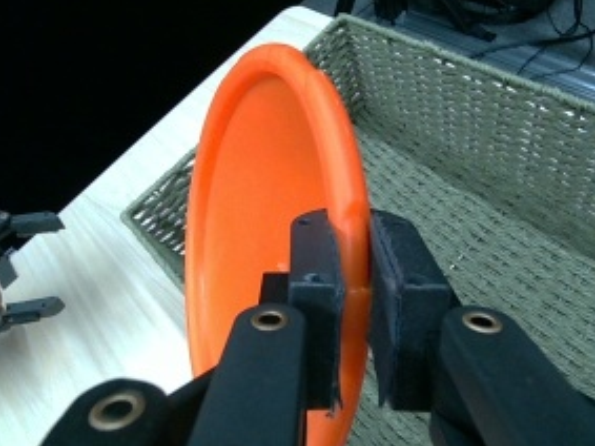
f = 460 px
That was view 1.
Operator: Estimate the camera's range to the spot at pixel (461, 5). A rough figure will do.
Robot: approximately 147 centimeters
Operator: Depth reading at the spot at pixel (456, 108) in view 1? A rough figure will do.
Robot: approximately 37 centimeters
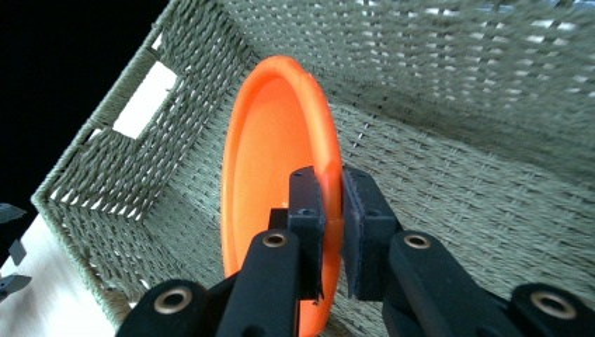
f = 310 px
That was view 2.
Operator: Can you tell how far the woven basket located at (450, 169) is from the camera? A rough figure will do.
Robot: approximately 24 centimeters
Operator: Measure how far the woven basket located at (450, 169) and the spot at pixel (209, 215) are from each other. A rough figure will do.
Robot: approximately 23 centimeters
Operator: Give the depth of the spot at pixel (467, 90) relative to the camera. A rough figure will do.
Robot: approximately 22 centimeters
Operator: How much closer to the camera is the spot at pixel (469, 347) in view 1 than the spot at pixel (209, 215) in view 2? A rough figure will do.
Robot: 26 centimeters
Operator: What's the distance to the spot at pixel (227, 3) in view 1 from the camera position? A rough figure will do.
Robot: approximately 122 centimeters
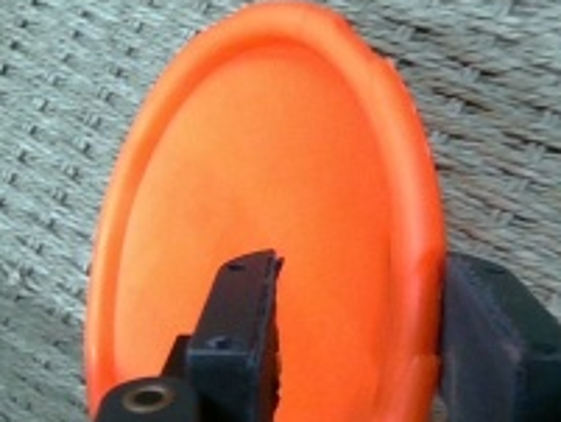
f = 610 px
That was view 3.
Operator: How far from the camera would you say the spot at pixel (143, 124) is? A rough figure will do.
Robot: approximately 20 centimeters
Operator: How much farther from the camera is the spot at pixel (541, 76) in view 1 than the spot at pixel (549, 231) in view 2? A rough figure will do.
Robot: 113 centimeters
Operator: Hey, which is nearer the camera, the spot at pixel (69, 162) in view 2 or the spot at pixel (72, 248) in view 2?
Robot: the spot at pixel (72, 248) in view 2
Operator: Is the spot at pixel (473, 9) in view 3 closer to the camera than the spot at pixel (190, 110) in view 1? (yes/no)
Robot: yes
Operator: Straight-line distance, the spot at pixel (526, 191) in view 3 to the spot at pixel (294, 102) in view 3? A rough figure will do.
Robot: approximately 7 centimeters
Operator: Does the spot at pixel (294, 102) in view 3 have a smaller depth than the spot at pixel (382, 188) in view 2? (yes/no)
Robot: yes
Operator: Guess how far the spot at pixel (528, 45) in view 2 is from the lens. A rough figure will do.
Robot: approximately 16 centimeters
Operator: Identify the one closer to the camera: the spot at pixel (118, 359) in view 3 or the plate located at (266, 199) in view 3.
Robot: the plate located at (266, 199) in view 3
